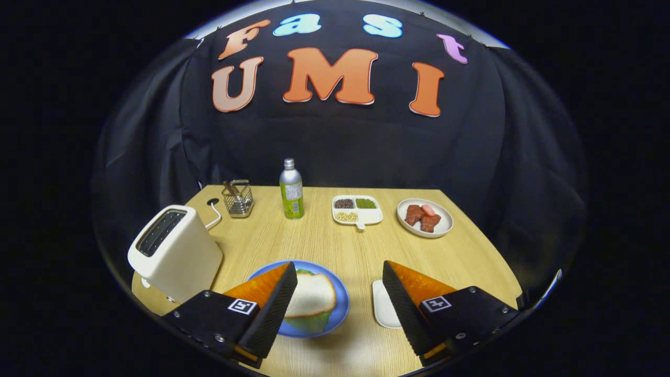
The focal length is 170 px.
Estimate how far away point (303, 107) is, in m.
0.59
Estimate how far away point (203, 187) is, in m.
0.82
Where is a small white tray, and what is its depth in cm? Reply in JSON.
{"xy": [370, 215], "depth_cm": 52.5}
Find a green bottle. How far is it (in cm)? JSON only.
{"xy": [289, 178], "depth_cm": 43.8}
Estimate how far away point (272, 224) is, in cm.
47.5
